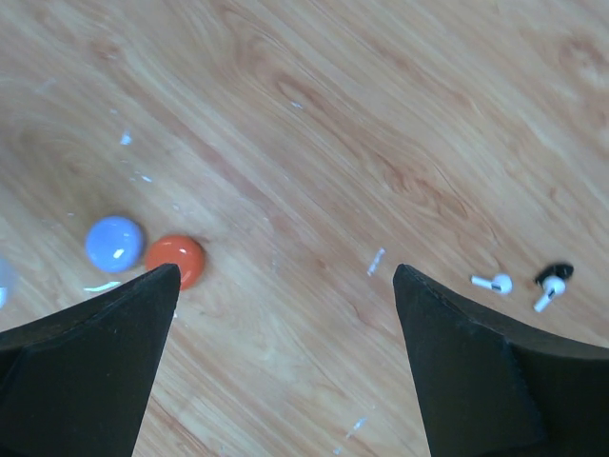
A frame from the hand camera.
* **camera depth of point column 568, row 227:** 12.6 inches
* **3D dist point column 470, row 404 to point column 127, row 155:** 13.3 inches
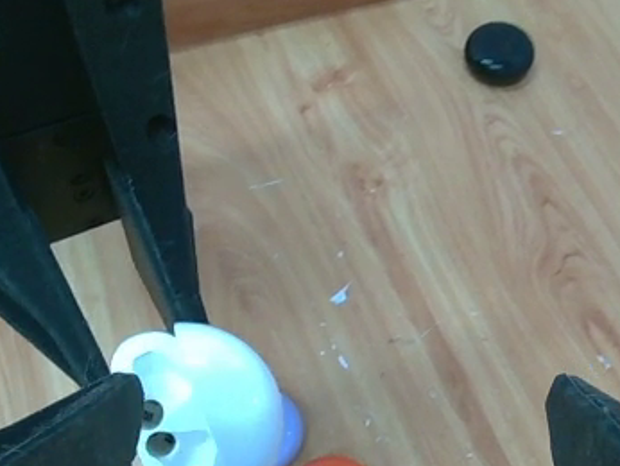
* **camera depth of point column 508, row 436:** 14.6 inches
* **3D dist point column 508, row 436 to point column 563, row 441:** 10.0 inches
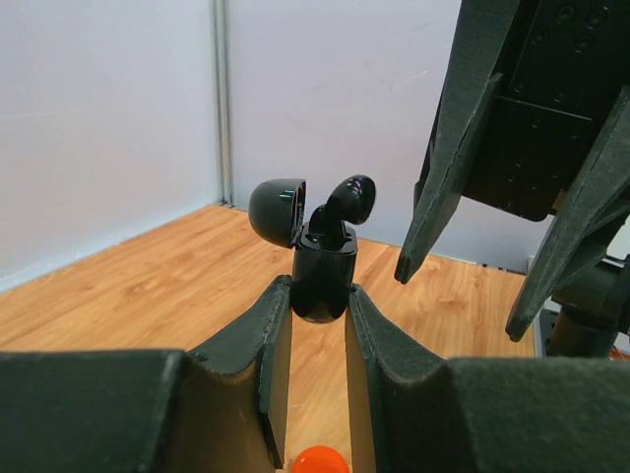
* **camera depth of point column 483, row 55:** 5.4 inches
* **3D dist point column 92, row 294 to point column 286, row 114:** 21.6 inches
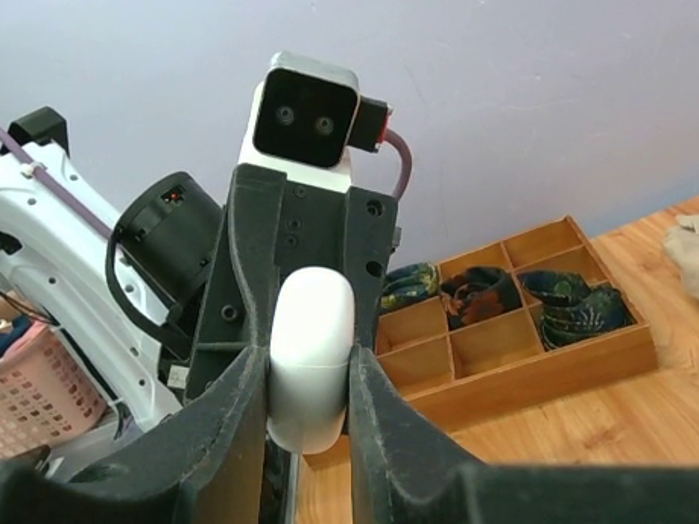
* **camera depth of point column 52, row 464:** 33.1 inches
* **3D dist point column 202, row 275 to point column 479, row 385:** 12.6 inches
